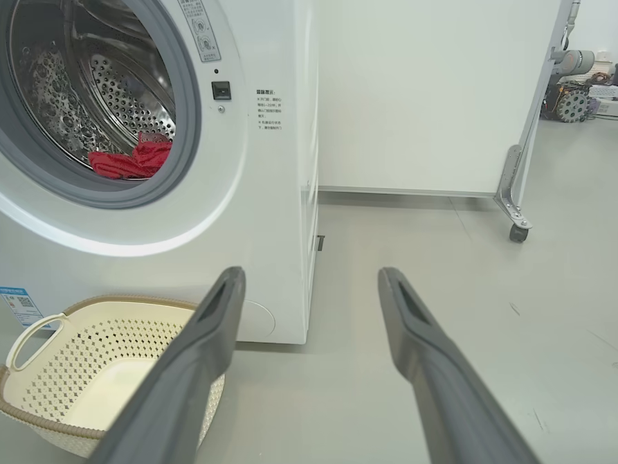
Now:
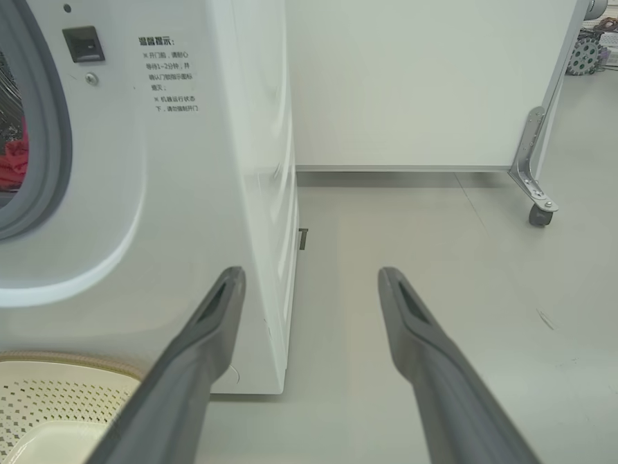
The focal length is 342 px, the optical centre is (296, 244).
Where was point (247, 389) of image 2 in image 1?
[279, 339]
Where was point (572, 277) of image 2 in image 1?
[541, 281]
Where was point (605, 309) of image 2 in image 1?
[566, 305]
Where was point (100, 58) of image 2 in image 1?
[229, 98]
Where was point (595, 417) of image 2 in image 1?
[548, 377]
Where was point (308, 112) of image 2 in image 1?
[329, 142]
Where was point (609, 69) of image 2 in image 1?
[599, 118]
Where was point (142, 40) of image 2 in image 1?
[258, 91]
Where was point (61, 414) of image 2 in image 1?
[136, 351]
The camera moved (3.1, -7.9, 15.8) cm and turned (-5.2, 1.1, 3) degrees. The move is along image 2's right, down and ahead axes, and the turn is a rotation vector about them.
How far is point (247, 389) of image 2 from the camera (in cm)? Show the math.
Match in image 1: (279, 339)
Lens distortion: small
Corrected for the turn = (279, 339) rotated by (5.2, -1.1, -3) degrees = (277, 307)
Shift in y = 307 − 389 = -82 px
Pixels from centre = 307 − 244 = 63 px
Depth = (focal length × move down − pixels from centre × move ahead) / shift = (342 × (-7.9) − 63 × 15.8) / (-82) = (-2701.8 − 995.4) / (-82) = -3697.2 / (-82) = 45.1 cm
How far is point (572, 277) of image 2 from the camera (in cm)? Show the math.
Match in image 1: (541, 281)
Lens distortion: too large to triangulate
Estimated depth ≈ 63.4 cm
